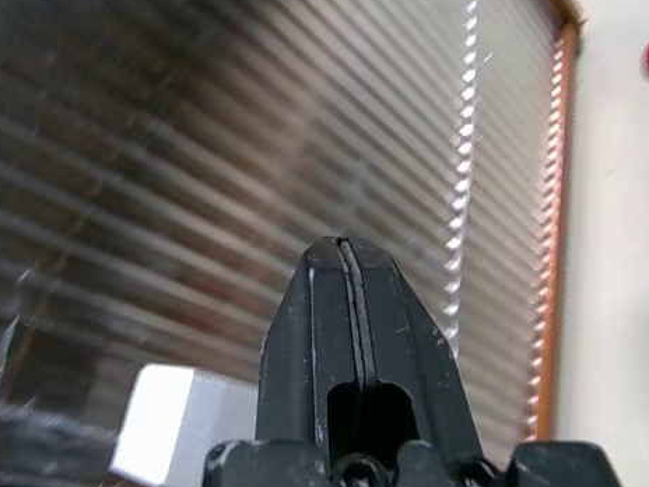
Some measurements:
[request] Is the surface at 547,129 nearer than 200 millimetres to the camera or not?
[reply] No.
[request] Of the surface at 543,185 and the surface at 388,335, which sits deeper in the scene?
[reply] The surface at 543,185.
[request] Which is at a greater distance from the camera, the surface at 334,248 or the surface at 553,133?
[reply] The surface at 553,133.
[request] What is the distance between the camera and the surface at 425,374?
[reply] Approx. 72 millimetres.
[request] Checking: how far is the surface at 382,476 from my camera right now?
[reply] Approx. 62 millimetres.
[request] Could you work out the distance between the surface at 334,248 and the surface at 543,185?
[reply] Approx. 196 millimetres.
